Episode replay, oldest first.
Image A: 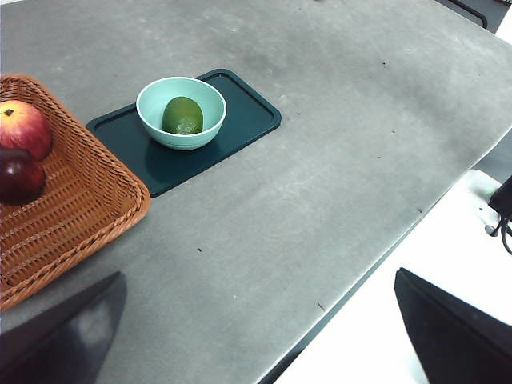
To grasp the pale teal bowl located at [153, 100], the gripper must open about 12 cm.
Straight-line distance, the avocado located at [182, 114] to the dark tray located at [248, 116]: 12 cm.
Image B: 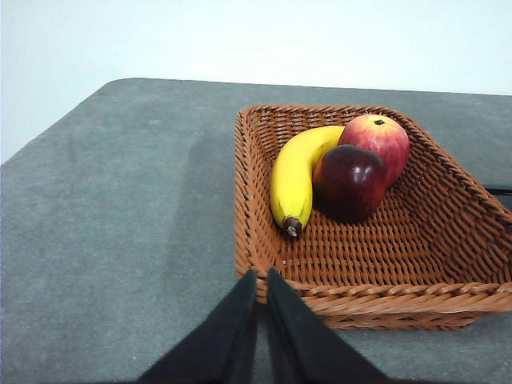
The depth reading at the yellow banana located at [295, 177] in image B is 31 cm.
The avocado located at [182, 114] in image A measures 5 cm across.
